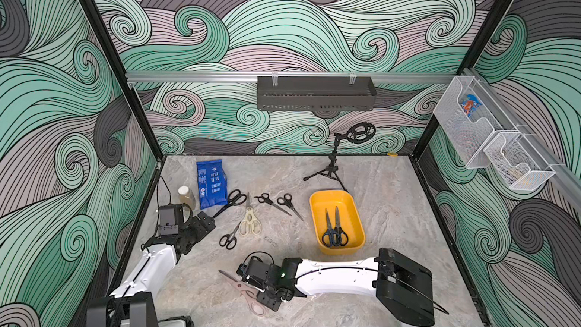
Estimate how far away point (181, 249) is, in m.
0.659
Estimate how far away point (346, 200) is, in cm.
102.4
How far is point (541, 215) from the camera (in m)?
0.692
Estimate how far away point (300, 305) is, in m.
0.825
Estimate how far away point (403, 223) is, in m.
1.011
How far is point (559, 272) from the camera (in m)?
0.649
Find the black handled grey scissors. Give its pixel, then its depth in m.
(229, 241), 0.959 m
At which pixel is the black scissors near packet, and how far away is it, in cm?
(235, 198), 107.9 cm
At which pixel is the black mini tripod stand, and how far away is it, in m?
(356, 133), 0.953 m
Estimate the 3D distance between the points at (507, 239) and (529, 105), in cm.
38.3
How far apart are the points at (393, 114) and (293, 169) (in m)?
0.471
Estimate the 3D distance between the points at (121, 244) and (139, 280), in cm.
59.4
